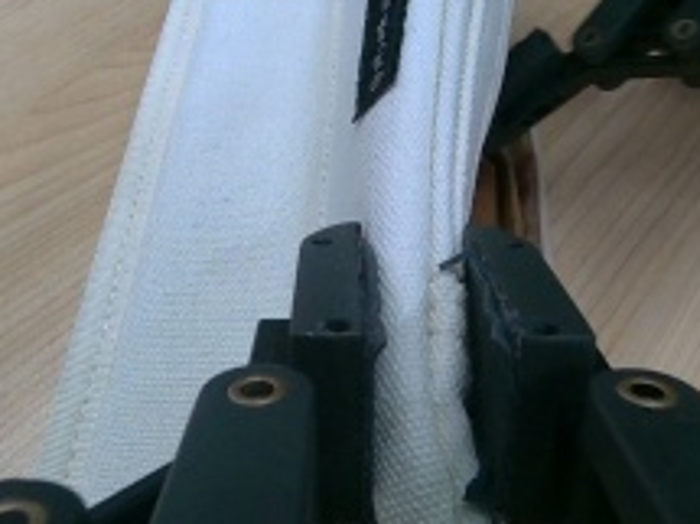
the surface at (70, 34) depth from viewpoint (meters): 0.234
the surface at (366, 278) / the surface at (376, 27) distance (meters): 0.071
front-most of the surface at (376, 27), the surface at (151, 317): surface at (376, 27)
